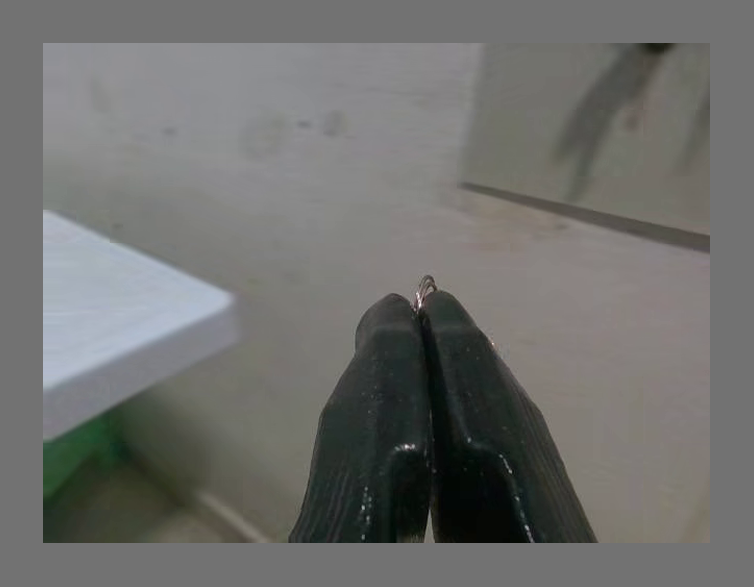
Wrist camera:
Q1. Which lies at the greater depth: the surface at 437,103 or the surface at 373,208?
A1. The surface at 373,208.

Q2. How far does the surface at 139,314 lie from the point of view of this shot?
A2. 36.3 cm.

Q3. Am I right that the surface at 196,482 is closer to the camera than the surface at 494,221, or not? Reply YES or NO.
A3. NO.

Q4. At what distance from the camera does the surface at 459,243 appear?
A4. 38.2 cm.

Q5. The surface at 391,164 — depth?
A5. 39.7 cm.

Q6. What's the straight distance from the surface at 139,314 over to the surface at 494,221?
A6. 31.4 cm.

